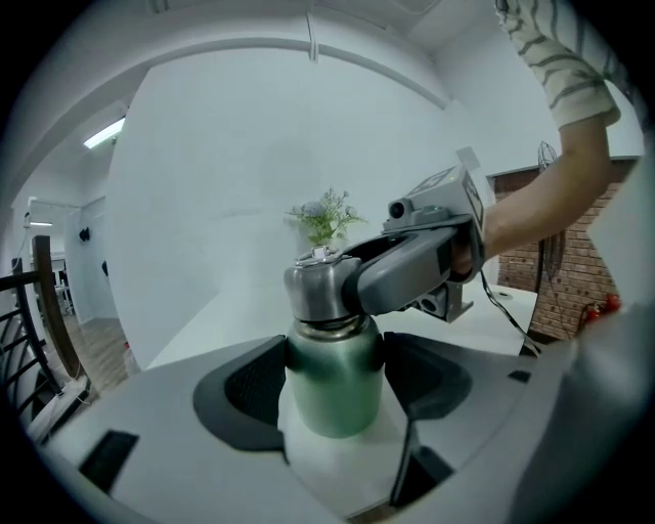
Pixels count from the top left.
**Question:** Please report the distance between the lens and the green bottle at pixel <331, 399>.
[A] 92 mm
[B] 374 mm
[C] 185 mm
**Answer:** A

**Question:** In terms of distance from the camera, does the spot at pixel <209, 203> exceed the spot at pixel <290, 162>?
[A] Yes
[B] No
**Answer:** B

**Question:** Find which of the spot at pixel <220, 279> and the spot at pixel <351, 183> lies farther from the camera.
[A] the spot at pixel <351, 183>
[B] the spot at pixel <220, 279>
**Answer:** A

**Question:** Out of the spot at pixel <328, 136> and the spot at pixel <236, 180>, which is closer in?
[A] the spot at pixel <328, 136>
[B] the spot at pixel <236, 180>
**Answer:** B

